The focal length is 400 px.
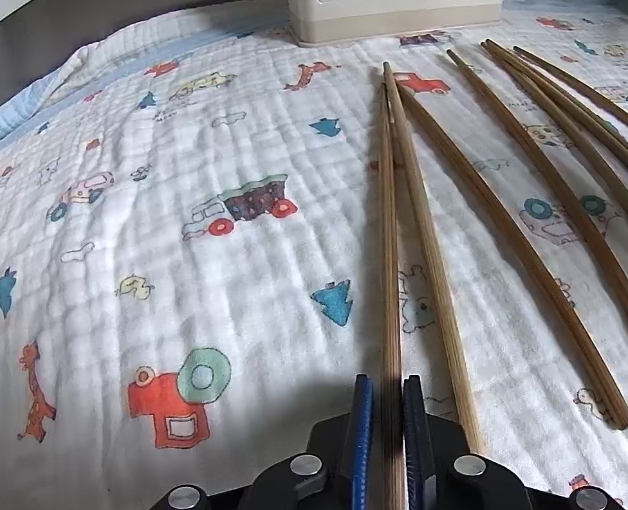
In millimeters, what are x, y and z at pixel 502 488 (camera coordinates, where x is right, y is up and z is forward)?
(33, -43, 57)

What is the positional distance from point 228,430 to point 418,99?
0.662ft

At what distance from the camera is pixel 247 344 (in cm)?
14.1

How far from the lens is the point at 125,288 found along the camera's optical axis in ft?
0.538

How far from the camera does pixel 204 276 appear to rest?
0.529ft

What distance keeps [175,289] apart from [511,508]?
0.474 ft

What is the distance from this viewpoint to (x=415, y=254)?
154mm

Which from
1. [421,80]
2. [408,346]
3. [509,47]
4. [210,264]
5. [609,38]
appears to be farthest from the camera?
[609,38]

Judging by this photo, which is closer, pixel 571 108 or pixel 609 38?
pixel 571 108

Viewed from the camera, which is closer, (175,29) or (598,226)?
(598,226)

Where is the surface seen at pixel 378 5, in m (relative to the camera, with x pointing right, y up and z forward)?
(0.040, 0.194, 0.260)

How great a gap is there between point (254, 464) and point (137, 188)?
15.7 centimetres

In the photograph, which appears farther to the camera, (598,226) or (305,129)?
(305,129)

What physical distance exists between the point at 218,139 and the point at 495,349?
180 mm

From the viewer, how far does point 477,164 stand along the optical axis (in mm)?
181

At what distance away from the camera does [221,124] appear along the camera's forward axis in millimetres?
227

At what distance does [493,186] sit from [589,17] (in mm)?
389

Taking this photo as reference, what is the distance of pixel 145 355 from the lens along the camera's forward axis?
143 millimetres

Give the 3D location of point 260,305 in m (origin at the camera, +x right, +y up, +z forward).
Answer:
(-0.020, -0.019, 0.150)

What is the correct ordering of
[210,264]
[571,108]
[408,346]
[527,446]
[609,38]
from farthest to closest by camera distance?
1. [609,38]
2. [571,108]
3. [210,264]
4. [408,346]
5. [527,446]

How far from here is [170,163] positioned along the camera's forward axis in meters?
0.211

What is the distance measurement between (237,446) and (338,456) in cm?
5.6

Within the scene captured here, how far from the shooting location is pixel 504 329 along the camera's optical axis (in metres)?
0.130
